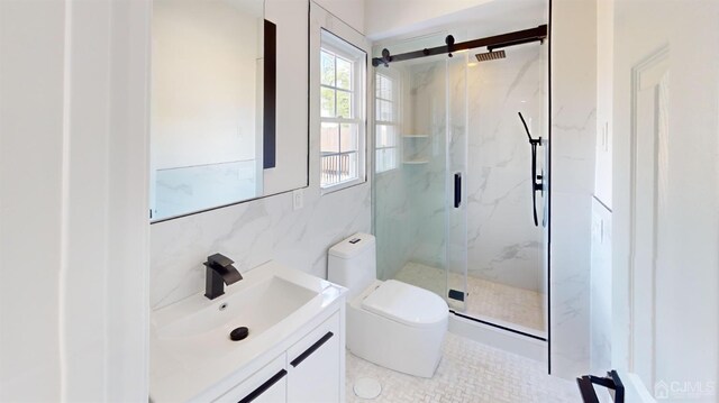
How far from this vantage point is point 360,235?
7.43ft

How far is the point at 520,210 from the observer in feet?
9.45

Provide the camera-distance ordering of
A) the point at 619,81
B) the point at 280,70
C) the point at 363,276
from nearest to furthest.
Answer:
the point at 619,81 → the point at 280,70 → the point at 363,276

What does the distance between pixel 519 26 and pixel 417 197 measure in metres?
1.45

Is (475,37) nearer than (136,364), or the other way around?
(136,364)

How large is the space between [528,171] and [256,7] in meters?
2.47

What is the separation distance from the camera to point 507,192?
2928 millimetres

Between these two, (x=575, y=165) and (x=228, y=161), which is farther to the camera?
(x=575, y=165)

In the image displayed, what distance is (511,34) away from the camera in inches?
84.4

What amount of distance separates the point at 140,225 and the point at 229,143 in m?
1.20

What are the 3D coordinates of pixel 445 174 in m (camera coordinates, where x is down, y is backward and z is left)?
(-0.22, -2.64, -0.71)

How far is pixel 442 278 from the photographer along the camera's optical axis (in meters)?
2.64

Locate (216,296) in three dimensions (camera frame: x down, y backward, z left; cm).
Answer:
(38, -125, 56)

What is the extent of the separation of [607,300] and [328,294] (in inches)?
46.5

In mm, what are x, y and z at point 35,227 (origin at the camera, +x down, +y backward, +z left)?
(21, -255, 259)

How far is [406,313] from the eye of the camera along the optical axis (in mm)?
1788

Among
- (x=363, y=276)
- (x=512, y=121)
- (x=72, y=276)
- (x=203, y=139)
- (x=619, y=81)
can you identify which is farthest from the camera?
(x=512, y=121)

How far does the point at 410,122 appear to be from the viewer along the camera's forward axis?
274 cm

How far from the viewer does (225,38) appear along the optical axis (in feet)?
4.53

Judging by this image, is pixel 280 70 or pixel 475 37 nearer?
pixel 280 70

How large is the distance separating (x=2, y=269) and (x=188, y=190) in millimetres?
1102

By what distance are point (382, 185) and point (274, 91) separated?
130 centimetres

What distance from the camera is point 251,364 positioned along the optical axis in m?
0.91
